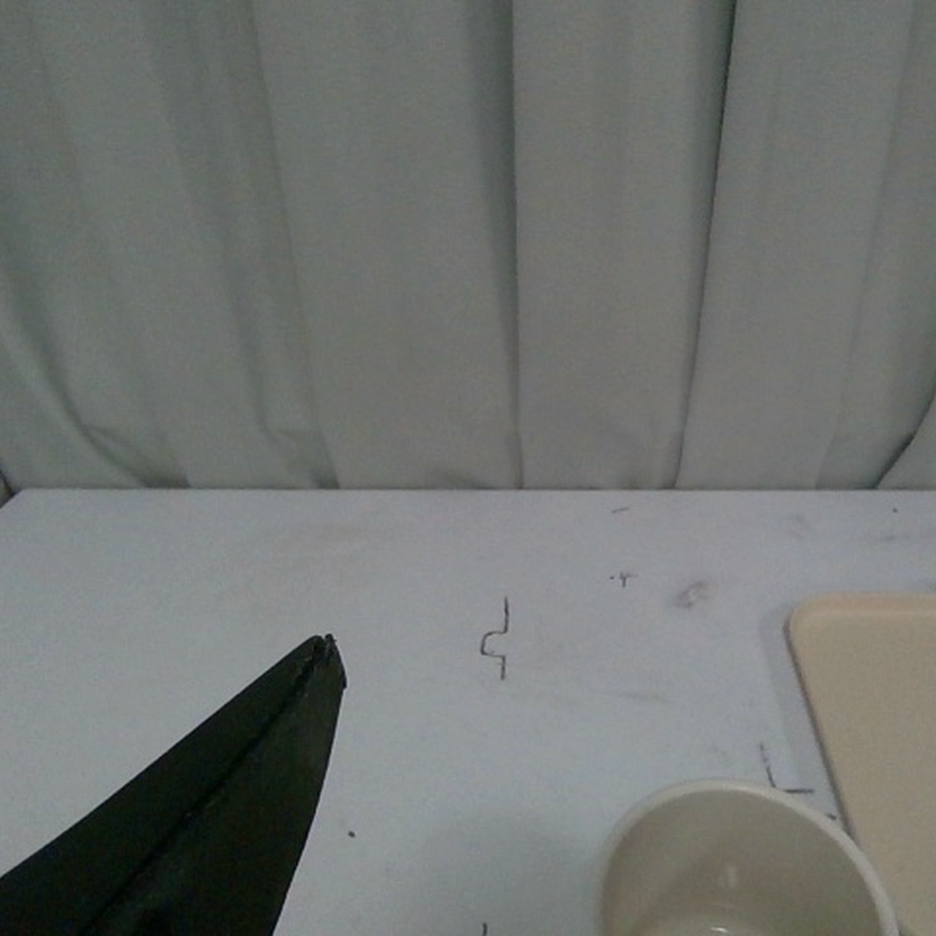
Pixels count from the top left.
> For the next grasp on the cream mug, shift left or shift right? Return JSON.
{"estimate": "right"}
